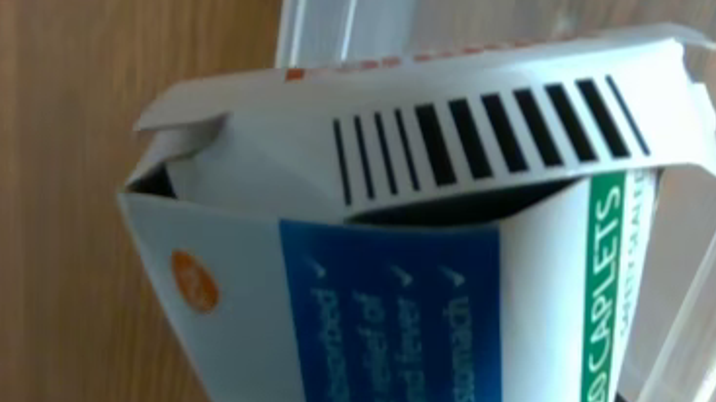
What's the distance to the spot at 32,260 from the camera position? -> It's 36.8 cm away.
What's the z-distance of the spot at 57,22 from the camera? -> I'd say 30.5 cm.
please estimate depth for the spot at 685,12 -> 21.2 cm from the camera.
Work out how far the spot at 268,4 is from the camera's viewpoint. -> It's 26.6 cm away.
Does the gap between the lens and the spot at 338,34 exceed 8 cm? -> Yes
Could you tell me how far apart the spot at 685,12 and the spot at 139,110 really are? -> Straight line: 23.9 cm.
